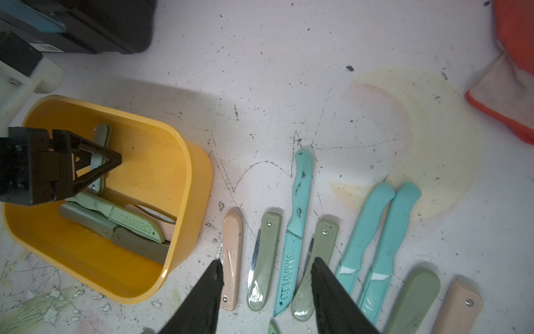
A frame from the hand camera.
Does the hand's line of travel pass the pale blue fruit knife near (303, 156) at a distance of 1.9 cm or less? no
